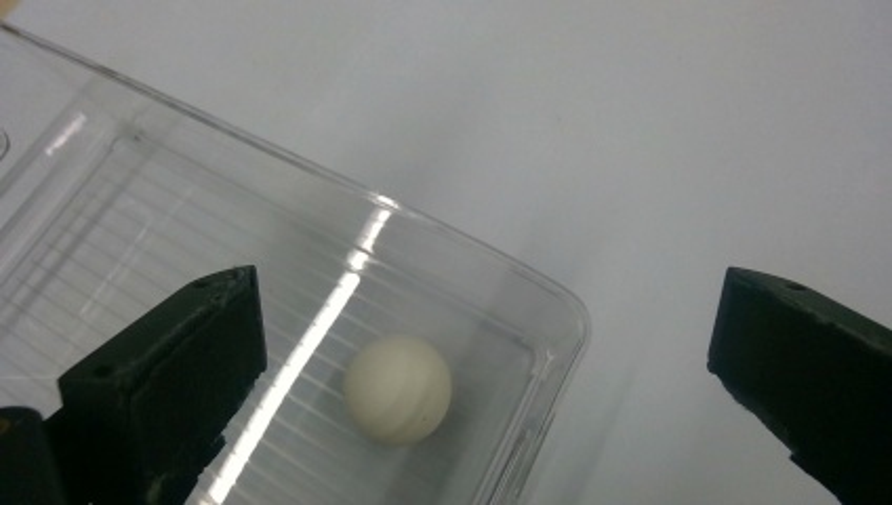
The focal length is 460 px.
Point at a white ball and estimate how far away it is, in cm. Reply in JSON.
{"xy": [398, 381], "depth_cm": 18.8}
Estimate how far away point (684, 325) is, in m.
0.202
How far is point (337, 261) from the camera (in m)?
0.221
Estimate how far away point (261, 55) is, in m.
0.265
